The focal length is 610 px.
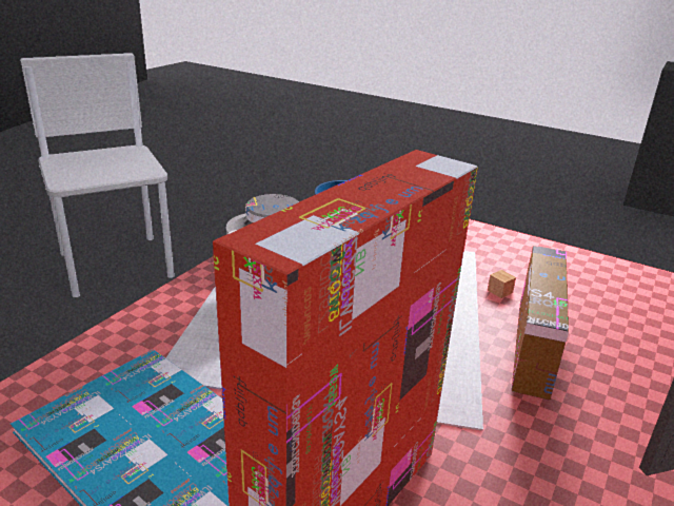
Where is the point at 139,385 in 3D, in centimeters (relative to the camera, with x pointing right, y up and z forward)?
(-19.6, -13.1, 60.1)

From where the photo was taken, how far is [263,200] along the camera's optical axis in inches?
28.11

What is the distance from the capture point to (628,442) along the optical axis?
22.66 inches

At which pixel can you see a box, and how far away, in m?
(541,324), 0.589 m

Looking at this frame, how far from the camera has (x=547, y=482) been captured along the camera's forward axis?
0.53m

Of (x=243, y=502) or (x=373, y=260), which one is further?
(x=243, y=502)

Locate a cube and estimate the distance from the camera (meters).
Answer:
[501,284], 0.786 meters

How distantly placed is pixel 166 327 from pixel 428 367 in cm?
35.9

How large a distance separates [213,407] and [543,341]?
327mm

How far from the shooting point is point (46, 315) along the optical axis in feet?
7.54

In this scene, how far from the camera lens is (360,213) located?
0.34 m

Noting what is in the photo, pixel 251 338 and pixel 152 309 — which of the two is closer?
pixel 251 338

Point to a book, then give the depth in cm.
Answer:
(134,439), 53.8 cm

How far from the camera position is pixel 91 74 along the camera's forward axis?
244.7 cm

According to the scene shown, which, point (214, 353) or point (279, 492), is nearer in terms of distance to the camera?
point (279, 492)

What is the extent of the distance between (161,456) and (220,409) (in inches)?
2.85

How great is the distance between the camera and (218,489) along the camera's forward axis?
1.621ft

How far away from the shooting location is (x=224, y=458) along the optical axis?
1.718ft

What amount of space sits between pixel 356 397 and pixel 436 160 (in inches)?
6.76

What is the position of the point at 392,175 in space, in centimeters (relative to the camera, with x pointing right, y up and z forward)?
(3.6, 5.1, 39.6)
